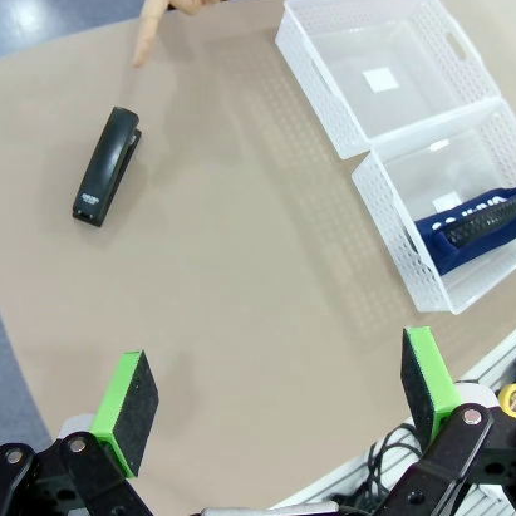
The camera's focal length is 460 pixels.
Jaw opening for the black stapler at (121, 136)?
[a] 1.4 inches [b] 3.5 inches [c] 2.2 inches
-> a
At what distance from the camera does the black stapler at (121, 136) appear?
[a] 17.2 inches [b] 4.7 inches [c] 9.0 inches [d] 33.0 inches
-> a
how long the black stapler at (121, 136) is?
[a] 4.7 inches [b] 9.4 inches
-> a
